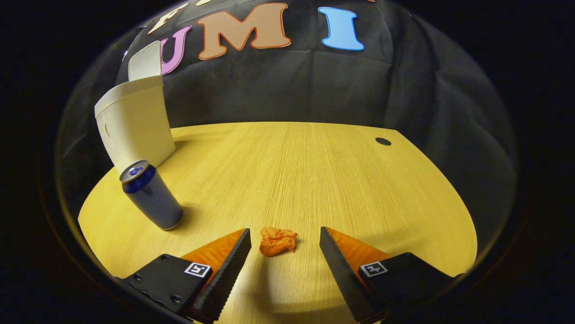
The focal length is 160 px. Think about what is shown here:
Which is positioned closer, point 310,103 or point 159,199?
point 159,199

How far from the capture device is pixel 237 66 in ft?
1.562

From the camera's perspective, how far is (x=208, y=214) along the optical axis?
200 mm

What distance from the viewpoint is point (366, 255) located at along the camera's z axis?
0.275 feet

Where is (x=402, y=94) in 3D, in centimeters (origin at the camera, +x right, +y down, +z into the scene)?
(47.1, -33.4, 46.6)

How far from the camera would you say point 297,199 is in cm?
23.3

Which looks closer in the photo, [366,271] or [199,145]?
[366,271]

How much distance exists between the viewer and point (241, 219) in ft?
0.642

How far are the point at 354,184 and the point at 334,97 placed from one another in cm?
42.9

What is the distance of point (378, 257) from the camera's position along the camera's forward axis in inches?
3.08

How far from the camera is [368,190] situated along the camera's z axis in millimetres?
244

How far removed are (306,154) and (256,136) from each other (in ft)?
0.592

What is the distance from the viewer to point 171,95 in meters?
0.539

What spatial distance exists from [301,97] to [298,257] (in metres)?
0.571

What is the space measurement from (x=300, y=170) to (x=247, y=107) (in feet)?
1.435

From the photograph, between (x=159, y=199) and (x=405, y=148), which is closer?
(x=159, y=199)

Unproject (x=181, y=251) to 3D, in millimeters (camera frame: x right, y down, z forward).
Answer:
(-139, 128, 136)

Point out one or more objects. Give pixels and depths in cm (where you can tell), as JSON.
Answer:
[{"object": "blue pop can", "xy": [151, 195], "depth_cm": 13.0}, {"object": "small crumpled orange paper", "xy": [277, 241], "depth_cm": 14.9}, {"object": "white garbage bin", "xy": [132, 123]}, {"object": "wooden table", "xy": [316, 172], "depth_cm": 29.7}]
